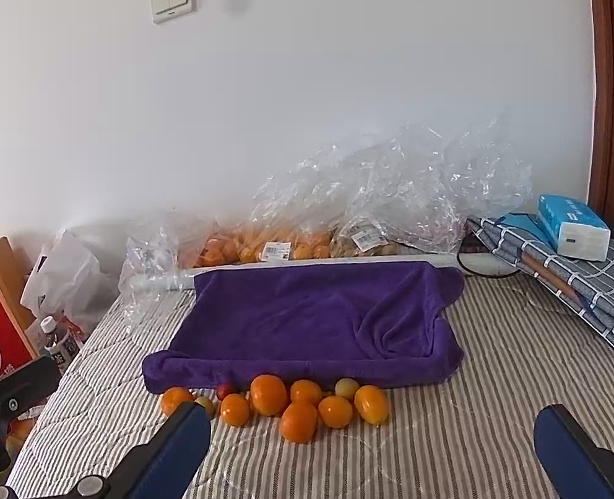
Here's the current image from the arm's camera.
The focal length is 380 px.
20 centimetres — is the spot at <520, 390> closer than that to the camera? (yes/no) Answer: No.
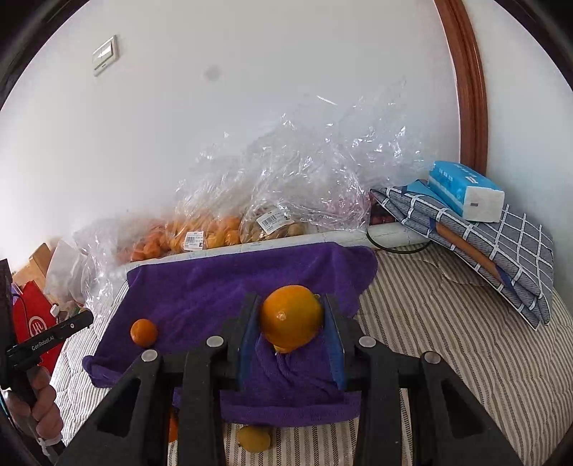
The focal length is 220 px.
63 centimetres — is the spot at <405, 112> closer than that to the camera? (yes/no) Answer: Yes.
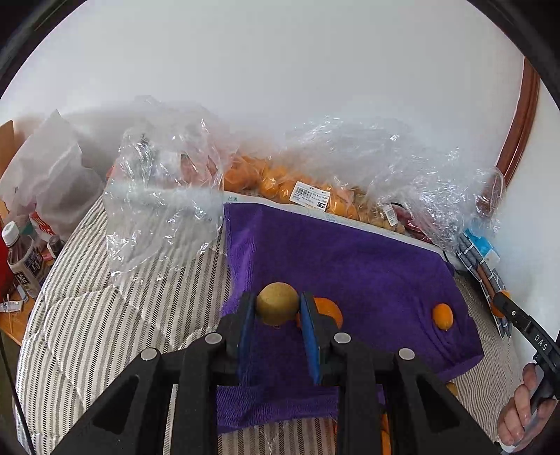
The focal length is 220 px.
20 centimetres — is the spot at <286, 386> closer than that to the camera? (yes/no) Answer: Yes.
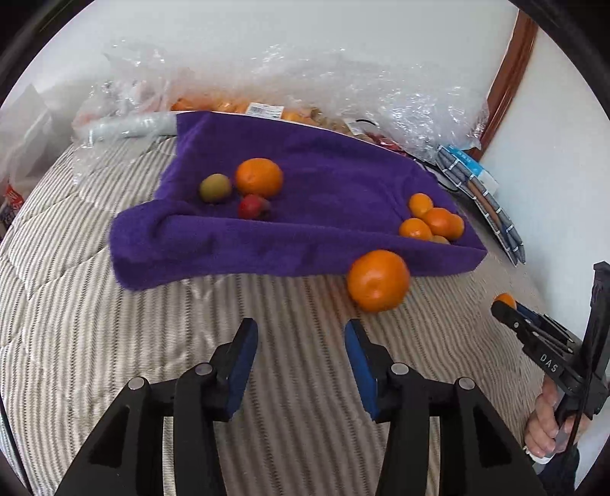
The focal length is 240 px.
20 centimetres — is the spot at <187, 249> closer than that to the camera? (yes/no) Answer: Yes.
